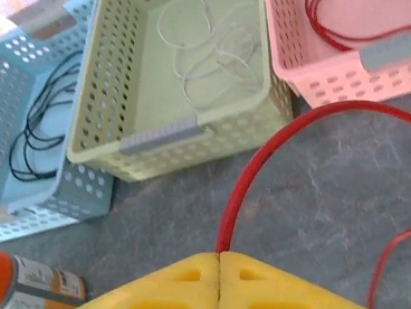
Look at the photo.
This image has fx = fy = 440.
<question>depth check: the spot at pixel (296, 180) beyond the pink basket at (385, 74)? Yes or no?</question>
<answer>yes</answer>
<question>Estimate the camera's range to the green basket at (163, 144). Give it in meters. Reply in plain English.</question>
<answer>The distance between the lens and the green basket at (163, 144) is 0.37 meters.</answer>
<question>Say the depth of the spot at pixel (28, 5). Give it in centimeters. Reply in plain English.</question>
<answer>From where the picture was taken, the spot at pixel (28, 5) is about 63 centimeters away.</answer>
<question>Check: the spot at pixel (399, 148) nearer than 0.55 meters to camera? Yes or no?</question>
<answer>yes</answer>
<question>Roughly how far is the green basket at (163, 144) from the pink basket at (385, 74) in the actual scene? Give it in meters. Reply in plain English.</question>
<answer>Between the green basket at (163, 144) and the pink basket at (385, 74), the distance is 0.19 meters.</answer>
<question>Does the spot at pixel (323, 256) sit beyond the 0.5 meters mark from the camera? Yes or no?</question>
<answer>no</answer>
